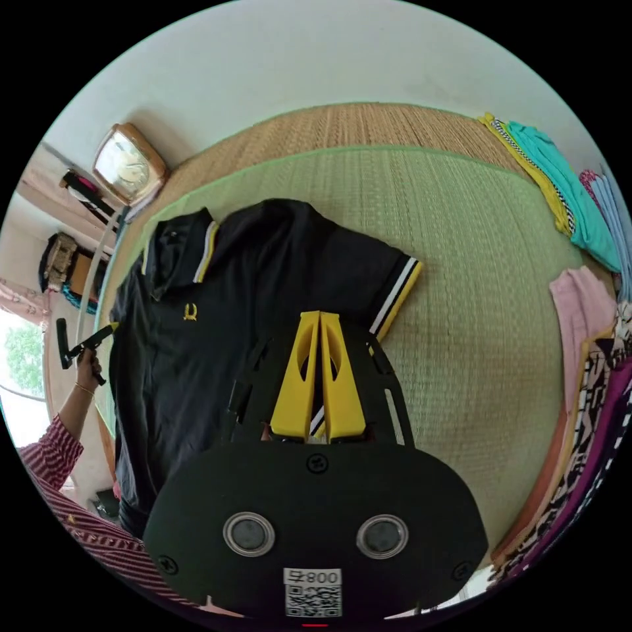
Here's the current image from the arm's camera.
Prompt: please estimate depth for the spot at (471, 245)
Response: That's 6.8 in.

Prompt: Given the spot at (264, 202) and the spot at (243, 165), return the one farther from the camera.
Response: That's the spot at (243, 165).

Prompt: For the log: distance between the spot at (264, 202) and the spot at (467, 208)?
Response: About 11.4 in.

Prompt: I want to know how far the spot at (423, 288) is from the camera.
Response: About 7.2 in.

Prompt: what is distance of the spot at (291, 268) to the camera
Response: Roughly 8.4 in from the viewpoint.

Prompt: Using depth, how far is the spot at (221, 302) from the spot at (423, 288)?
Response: That's roughly 10.1 in.

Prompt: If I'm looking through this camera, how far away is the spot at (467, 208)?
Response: About 7.0 in.

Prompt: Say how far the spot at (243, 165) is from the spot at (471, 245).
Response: Approximately 18.1 in.

